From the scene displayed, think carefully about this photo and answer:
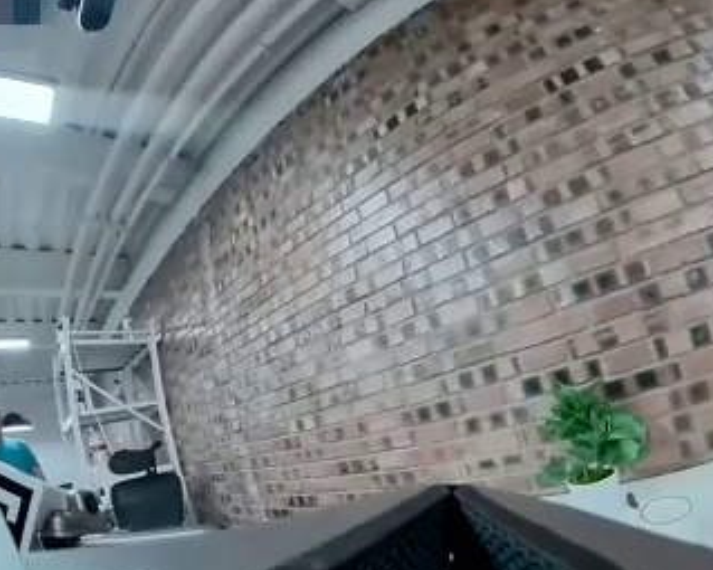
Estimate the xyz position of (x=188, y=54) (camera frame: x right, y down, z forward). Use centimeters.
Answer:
(-81.3, -104.2, 143.6)

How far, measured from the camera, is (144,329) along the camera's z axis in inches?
89.43

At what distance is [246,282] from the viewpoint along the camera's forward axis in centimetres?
155.0

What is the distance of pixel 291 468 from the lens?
1290mm

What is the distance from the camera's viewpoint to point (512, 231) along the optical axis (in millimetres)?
780

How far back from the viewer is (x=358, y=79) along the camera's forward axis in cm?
121.7

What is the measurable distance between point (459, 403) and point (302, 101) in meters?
1.35

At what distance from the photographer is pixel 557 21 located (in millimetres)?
736

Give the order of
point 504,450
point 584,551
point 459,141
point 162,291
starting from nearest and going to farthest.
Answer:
point 584,551, point 504,450, point 459,141, point 162,291

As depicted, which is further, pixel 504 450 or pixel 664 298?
pixel 504 450

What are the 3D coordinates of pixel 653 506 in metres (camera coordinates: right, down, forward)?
(0.553, 0.432, 0.405)

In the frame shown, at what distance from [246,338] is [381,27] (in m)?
1.37

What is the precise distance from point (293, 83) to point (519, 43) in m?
1.01

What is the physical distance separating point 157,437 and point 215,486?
938mm

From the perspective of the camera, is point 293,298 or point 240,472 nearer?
point 293,298

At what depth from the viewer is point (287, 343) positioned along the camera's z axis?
4.361 ft

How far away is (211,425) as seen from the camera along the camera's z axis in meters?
1.75

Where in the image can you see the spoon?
[631,497]
